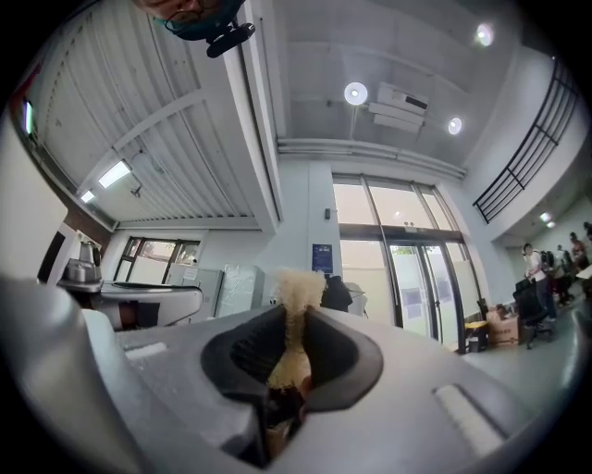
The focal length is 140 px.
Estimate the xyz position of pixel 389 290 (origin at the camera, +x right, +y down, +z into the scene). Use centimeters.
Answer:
(159.4, 93.4, 207.2)

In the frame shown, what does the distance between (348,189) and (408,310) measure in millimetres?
3015

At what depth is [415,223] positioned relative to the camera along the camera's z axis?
277.6 centimetres

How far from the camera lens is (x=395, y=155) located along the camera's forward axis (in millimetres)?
3171

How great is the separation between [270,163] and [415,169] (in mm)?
4507

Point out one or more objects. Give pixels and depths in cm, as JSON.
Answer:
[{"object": "sponge", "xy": [296, 289], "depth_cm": 9.8}]

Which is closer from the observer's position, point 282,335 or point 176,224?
point 282,335

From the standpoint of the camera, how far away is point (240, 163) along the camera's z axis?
120.6 centimetres

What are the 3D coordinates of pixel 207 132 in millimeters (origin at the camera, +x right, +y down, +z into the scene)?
(-971, -1114, 1134)

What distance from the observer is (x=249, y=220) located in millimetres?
2316

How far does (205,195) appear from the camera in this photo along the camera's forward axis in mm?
1971

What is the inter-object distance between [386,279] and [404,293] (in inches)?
17.13

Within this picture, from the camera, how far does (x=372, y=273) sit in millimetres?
2267

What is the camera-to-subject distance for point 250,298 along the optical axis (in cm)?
143.8

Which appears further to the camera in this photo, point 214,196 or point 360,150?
point 360,150

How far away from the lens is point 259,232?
2.310 metres

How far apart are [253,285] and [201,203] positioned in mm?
1750

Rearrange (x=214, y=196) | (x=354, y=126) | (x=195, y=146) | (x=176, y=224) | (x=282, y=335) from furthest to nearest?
(x=354, y=126) > (x=176, y=224) > (x=214, y=196) > (x=195, y=146) > (x=282, y=335)
